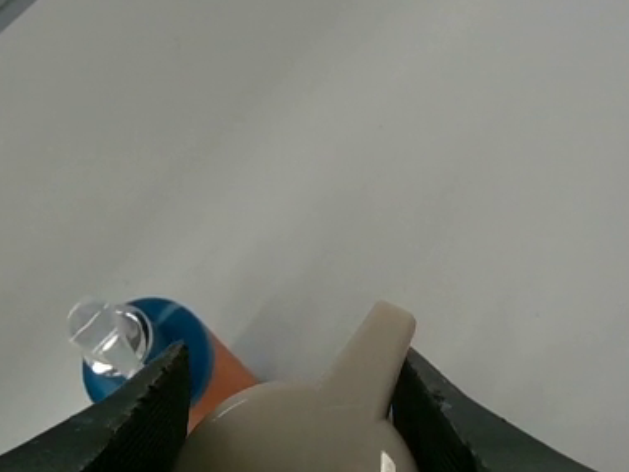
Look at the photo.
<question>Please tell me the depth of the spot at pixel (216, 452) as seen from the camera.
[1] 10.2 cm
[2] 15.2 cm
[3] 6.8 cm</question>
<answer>1</answer>
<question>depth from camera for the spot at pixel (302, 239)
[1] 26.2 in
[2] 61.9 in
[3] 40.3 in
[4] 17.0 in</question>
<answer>4</answer>
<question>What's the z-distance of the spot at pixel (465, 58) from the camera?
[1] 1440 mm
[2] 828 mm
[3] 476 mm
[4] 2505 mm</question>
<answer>3</answer>
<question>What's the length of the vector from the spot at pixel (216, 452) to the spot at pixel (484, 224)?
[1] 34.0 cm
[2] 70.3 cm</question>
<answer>1</answer>
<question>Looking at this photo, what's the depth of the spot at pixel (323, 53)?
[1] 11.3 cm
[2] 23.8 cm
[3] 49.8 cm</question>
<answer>3</answer>
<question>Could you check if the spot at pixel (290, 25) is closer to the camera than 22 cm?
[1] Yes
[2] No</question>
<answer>2</answer>
